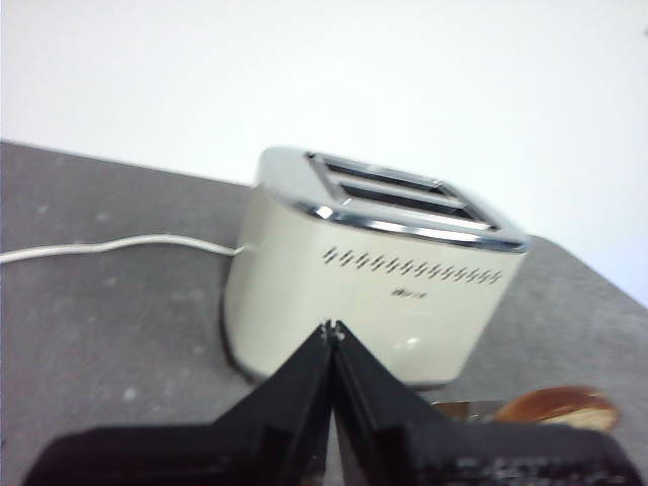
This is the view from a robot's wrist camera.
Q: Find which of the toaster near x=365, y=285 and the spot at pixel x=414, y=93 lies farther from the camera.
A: The spot at pixel x=414, y=93.
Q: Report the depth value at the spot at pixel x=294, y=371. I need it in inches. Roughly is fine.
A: 4 in.
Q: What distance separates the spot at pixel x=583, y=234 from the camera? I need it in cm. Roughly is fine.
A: 109 cm.
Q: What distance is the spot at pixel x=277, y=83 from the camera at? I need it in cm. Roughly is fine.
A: 75 cm.
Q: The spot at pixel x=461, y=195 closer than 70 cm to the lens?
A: Yep.
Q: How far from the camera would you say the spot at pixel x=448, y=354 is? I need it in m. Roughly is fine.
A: 0.44 m.
